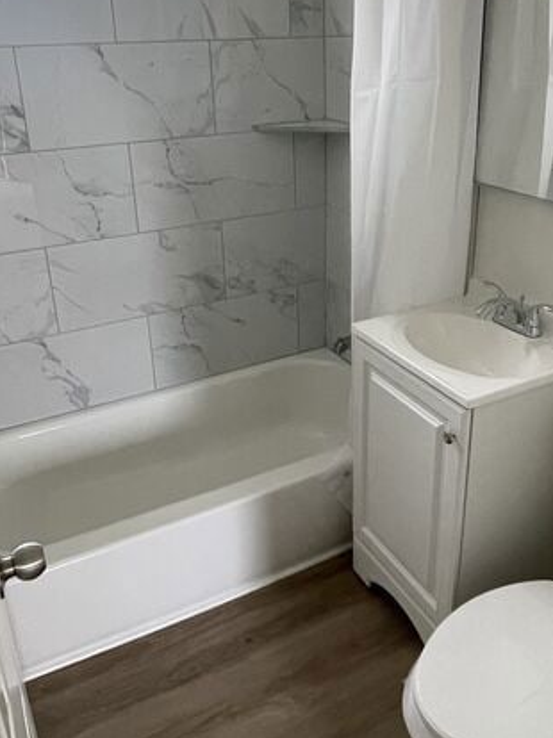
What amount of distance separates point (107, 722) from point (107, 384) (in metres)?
1.12

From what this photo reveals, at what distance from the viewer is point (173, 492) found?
2.57 meters

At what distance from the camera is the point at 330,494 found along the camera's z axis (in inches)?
86.3

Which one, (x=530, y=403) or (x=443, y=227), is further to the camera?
(x=443, y=227)

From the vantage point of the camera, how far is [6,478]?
236 cm

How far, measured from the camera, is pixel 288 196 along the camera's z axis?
256 cm

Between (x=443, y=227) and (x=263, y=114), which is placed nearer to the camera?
(x=443, y=227)

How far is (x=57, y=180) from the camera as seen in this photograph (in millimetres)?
2215

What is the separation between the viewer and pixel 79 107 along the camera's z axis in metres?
2.15

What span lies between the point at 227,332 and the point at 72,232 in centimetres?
71

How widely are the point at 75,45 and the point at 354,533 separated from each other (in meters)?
1.74

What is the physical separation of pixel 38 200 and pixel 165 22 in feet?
2.33

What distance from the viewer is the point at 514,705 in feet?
4.31

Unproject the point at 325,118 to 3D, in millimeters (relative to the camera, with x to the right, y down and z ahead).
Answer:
(185, -944, 2498)

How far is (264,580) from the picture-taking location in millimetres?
2198

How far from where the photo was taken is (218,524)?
2034 millimetres

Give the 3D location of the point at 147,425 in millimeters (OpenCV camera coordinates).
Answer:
(-476, 201, 2601)

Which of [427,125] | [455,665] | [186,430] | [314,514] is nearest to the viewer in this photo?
[455,665]

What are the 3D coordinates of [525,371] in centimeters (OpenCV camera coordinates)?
(63, 0, 172)

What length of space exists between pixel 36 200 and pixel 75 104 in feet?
1.09

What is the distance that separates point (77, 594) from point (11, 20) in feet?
5.41

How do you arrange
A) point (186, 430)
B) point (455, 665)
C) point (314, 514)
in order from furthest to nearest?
point (186, 430)
point (314, 514)
point (455, 665)

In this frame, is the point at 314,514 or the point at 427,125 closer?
the point at 427,125
